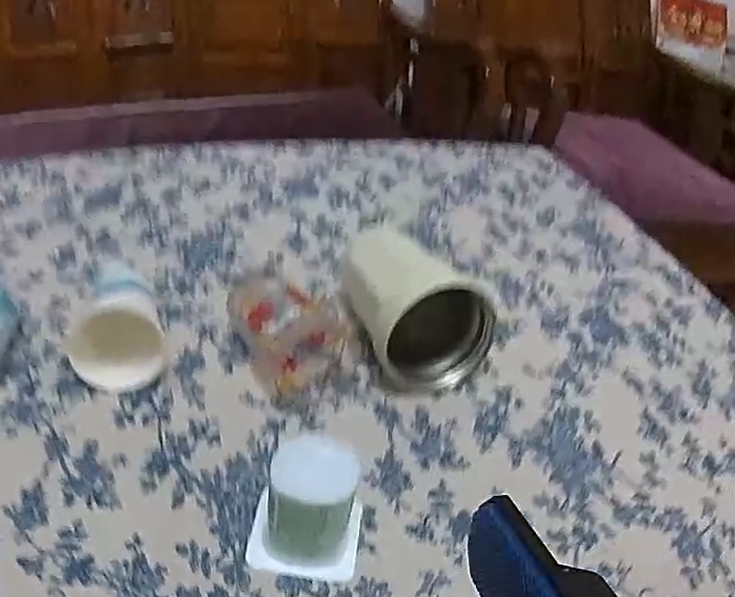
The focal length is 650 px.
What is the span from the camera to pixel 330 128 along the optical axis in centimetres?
129.0

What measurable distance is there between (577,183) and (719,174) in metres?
0.82

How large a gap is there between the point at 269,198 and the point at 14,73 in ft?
3.13

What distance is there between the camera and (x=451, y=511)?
1.294 feet

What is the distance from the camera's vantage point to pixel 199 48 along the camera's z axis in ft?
4.51

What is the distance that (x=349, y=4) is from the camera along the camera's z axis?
4.714 feet

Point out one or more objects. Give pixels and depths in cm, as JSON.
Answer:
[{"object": "green cup", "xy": [315, 496], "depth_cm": 31.6}, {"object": "bench", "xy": [200, 2], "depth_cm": 134.0}]

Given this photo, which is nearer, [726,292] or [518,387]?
[518,387]

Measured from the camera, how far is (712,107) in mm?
1455

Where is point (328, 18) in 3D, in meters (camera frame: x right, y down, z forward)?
(-0.070, -0.662, 1.434)

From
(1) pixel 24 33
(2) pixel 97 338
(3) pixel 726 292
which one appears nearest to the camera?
(2) pixel 97 338

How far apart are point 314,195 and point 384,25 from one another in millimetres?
875

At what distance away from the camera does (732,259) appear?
52.00 inches

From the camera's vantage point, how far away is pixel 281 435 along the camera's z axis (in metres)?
0.43

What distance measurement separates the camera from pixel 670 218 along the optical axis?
47.11 inches

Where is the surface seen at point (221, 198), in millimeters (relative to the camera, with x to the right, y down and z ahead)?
(-164, -115, 719)

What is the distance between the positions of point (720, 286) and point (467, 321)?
1151mm

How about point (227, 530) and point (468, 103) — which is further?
point (468, 103)
